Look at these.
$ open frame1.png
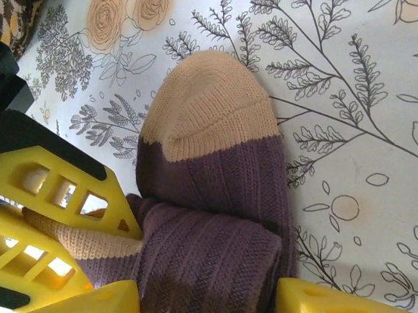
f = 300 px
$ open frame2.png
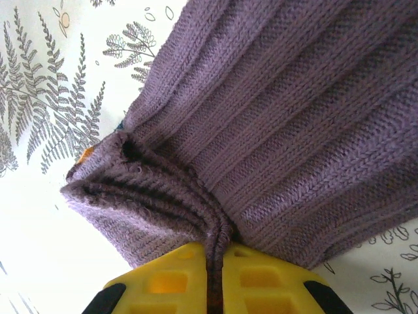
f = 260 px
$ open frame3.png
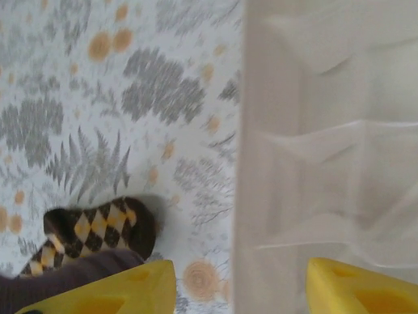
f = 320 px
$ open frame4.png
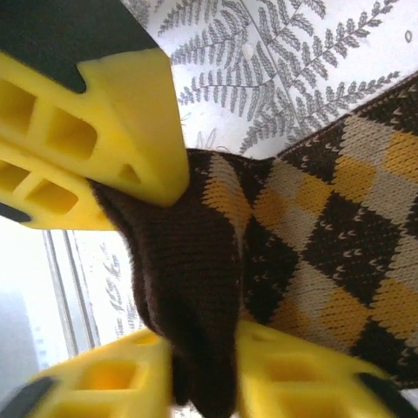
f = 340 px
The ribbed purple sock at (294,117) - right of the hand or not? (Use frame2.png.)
Yes
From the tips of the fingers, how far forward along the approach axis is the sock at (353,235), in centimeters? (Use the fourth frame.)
Roughly 1.5 cm
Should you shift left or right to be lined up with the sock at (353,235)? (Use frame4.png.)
Right
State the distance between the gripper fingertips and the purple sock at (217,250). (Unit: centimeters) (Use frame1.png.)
Roughly 1.6 cm
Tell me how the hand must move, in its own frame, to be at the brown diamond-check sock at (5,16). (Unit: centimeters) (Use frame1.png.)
16.3 cm left, then 9.3 cm up, then 20.7 cm forward
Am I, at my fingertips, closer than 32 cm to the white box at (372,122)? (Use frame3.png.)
Yes
